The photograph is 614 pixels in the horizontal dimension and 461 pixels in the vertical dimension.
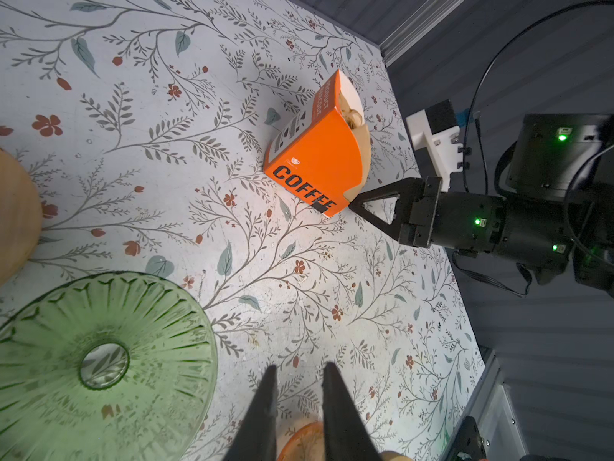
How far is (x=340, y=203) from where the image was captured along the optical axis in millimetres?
323

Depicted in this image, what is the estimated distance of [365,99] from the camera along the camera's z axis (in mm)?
509

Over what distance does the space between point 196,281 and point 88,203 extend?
0.097 meters

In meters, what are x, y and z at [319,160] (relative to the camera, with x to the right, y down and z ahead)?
(0.013, -0.068, 0.270)

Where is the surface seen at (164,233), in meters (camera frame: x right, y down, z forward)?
(-0.122, 0.002, 0.218)

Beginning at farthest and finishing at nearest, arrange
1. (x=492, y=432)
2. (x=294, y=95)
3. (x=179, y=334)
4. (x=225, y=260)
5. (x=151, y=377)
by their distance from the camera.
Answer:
1. (x=492, y=432)
2. (x=294, y=95)
3. (x=225, y=260)
4. (x=151, y=377)
5. (x=179, y=334)

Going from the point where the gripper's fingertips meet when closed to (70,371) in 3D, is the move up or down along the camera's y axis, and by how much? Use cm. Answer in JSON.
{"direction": "down", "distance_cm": 3.1}

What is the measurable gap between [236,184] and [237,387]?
7.21 inches

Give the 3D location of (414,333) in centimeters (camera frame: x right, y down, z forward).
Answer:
(17.2, 15.5, 42.1)

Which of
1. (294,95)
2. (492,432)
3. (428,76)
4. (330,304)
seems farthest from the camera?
(428,76)

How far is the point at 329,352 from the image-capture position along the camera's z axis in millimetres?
302

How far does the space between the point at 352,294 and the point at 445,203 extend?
15.8 centimetres

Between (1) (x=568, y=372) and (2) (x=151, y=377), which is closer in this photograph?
(2) (x=151, y=377)

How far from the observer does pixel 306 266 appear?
0.310 metres

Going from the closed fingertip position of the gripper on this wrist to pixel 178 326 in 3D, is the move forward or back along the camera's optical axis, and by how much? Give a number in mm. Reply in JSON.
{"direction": "forward", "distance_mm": 60}

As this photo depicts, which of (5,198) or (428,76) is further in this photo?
(428,76)

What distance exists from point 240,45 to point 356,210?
246mm

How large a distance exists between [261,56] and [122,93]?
19.5 centimetres

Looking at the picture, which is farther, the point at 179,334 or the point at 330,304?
the point at 330,304

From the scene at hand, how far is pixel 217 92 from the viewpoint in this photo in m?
0.287

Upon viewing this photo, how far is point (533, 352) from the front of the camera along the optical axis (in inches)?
22.16

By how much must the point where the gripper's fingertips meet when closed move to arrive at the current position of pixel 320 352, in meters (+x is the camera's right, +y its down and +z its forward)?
(0.018, 0.078, 0.199)

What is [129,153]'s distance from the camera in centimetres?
21.4

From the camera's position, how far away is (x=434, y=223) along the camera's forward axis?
266 millimetres

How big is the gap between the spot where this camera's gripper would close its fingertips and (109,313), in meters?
0.126

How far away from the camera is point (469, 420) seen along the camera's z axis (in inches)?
17.86

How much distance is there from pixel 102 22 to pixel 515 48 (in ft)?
2.185
